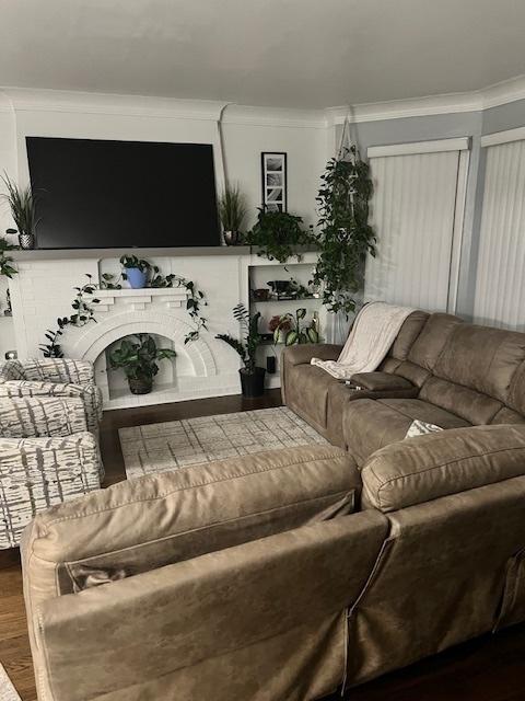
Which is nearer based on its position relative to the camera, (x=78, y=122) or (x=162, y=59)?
(x=162, y=59)

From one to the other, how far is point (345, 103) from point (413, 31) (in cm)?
163

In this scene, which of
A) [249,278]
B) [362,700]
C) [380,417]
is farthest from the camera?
[249,278]

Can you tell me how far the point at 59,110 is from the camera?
401 centimetres

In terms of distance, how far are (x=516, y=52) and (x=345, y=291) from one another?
2.42 metres

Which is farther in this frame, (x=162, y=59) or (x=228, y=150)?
(x=228, y=150)

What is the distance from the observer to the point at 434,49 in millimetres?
3008

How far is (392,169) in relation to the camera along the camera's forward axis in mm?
4535

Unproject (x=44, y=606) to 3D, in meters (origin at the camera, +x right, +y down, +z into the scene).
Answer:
(-0.47, 0.55, 1.04)

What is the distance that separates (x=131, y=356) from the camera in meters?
4.45

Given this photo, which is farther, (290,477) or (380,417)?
(380,417)

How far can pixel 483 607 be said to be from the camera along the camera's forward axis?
1699 mm

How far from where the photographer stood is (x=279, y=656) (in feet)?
4.57

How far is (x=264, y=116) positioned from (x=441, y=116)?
159 cm

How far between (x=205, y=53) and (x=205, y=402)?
2.84 metres

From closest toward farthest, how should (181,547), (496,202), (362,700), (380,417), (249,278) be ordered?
(181,547), (362,700), (380,417), (496,202), (249,278)

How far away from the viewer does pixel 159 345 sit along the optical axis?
4.81m

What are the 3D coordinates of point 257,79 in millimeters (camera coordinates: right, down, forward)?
(-36, -1996, 3580)

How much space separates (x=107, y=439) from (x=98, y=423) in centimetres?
15

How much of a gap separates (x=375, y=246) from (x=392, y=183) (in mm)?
596

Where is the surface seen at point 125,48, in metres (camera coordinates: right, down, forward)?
(-0.84, -1.84, 2.96)

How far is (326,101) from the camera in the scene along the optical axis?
4242mm

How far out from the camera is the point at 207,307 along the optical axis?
464cm
